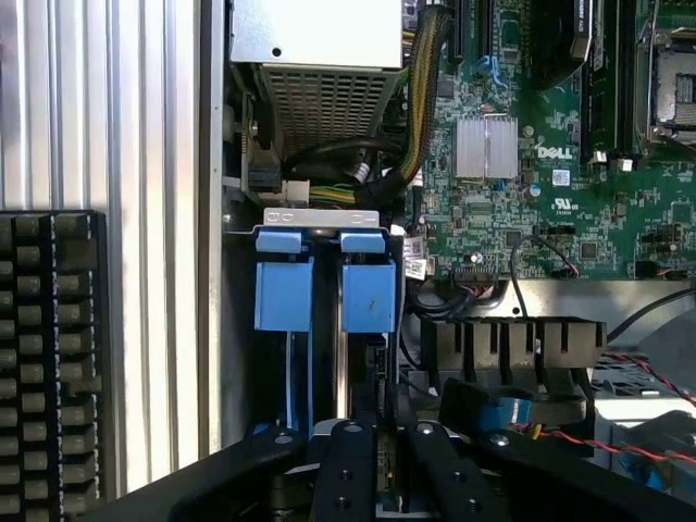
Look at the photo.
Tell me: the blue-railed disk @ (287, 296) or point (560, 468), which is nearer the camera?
point (560, 468)
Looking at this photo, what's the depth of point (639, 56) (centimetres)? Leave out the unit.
31.3
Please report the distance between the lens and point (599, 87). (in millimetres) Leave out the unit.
298
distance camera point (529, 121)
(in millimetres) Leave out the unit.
312
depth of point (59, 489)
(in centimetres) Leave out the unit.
28.2
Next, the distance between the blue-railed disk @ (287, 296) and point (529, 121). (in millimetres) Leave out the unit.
244
